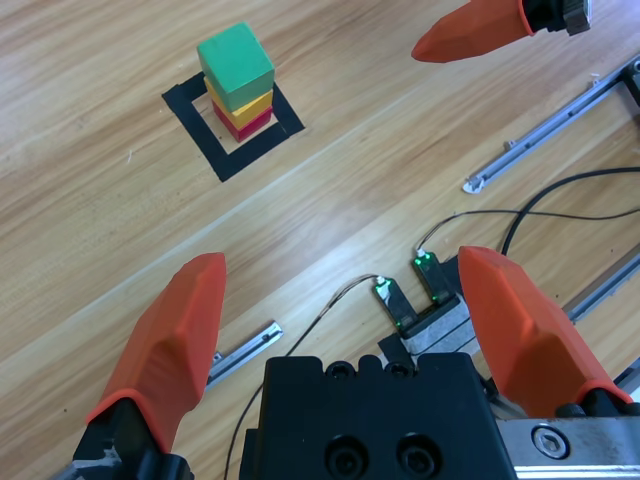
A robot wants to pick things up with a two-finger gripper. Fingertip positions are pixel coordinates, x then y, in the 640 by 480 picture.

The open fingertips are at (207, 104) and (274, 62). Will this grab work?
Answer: Yes

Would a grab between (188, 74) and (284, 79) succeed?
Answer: Yes

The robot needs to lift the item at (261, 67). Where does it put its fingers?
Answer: [[203, 99], [270, 55]]

